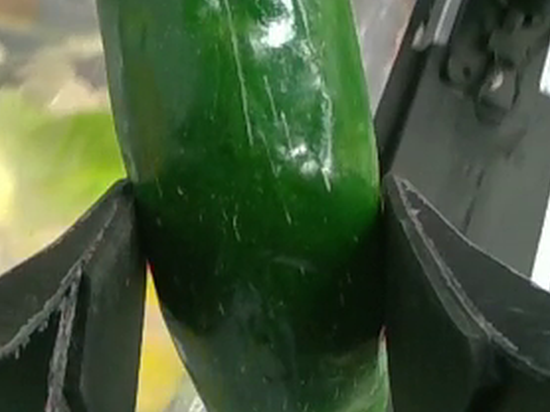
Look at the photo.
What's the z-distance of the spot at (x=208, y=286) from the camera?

The distance from the camera to the spot at (x=208, y=286) comes out to 128 mm.

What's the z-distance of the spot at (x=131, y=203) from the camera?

The distance from the camera to the spot at (x=131, y=203) comes out to 132 mm.

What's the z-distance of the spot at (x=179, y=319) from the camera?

The distance from the camera to the spot at (x=179, y=319) comes out to 137 mm.

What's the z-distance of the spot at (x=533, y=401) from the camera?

The distance from the camera to the spot at (x=533, y=401) comes out to 63 mm.

